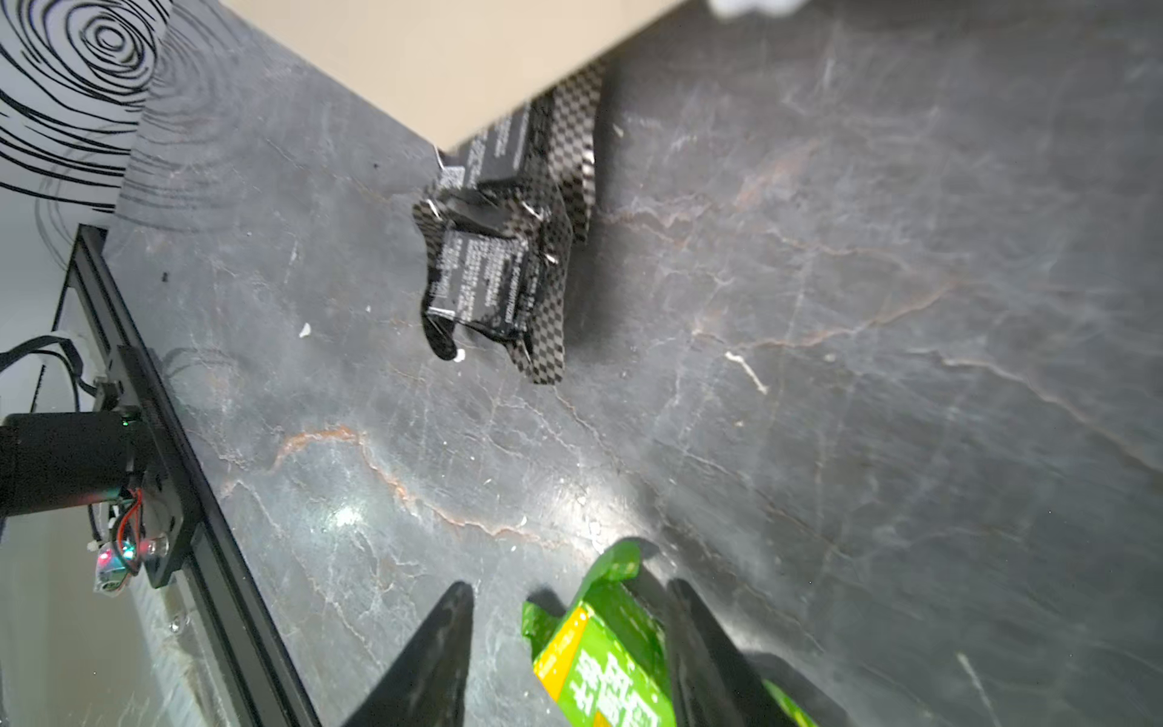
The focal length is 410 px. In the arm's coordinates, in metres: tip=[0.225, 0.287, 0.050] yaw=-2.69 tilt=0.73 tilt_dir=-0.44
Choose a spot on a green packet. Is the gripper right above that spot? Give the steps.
Green packet: pixel (605, 654)
Where the gripper would land: (635, 539)
Gap right in the image ≈ -0.004 m
Gap up in the image ≈ -0.026 m
Image right, in the arm's axes = (cos(yaw), sin(yaw)) = (cos(-2.69), sin(-2.69)) = (-0.900, -0.436)
Image up, in the arm's axes = (-sin(yaw), cos(yaw)) = (0.436, -0.900)
Move = gap right × image right + gap up × image up = -0.004 × (-0.900, -0.436) + (-0.026) × (0.436, -0.900) = (-0.008, 0.025) m
New position = tip + move = (0.225, 0.287) + (-0.008, 0.025) = (0.217, 0.312) m
Distance to move = √((-0.008)² + 0.025²) = 0.026 m
Lined up (within 0.02 m)? 0.026 ≥ 0.02, so no
